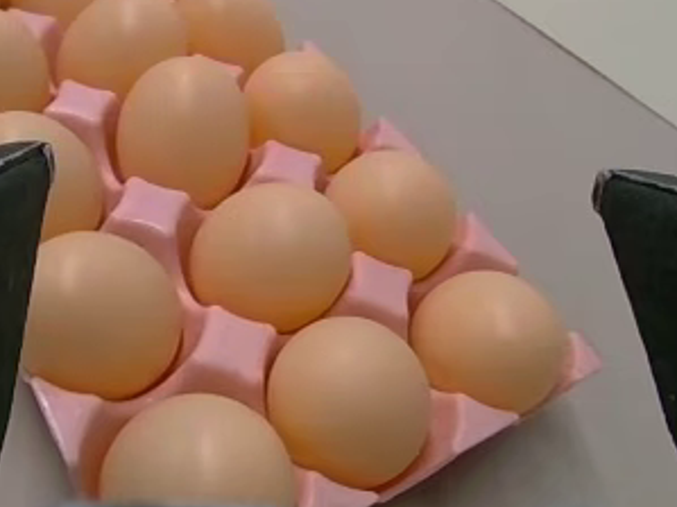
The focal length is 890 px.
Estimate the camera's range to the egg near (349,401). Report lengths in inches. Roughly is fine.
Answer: 8 in
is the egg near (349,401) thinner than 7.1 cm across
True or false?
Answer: true
